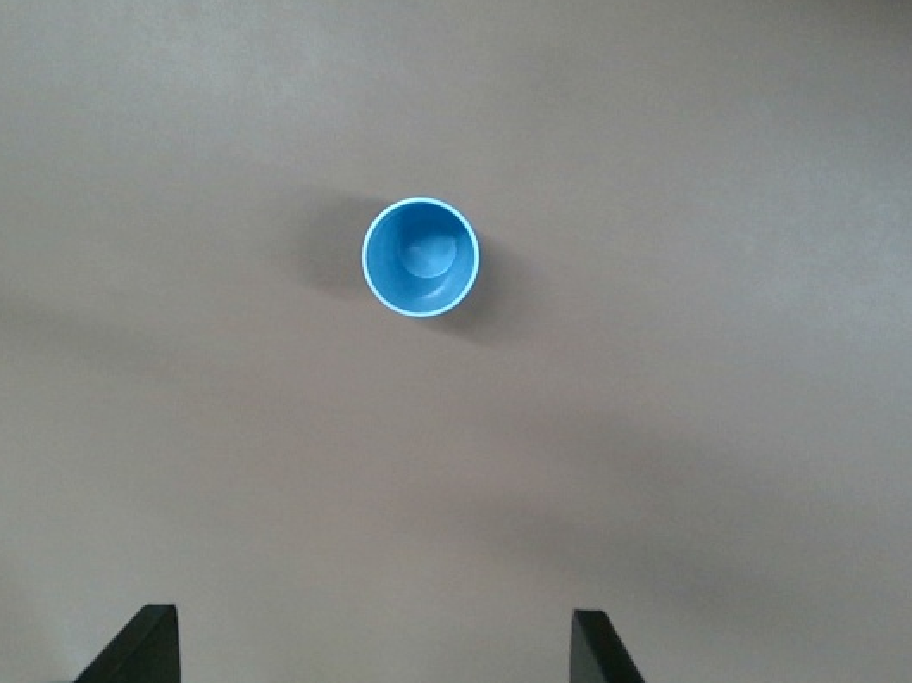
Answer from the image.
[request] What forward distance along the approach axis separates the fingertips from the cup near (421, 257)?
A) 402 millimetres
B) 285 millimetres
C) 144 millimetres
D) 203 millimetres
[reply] A
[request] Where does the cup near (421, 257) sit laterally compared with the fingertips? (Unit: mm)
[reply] right 12 millimetres
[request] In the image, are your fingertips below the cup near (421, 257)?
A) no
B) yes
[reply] B
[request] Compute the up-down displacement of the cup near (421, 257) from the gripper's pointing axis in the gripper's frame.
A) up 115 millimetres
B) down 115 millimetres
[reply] A
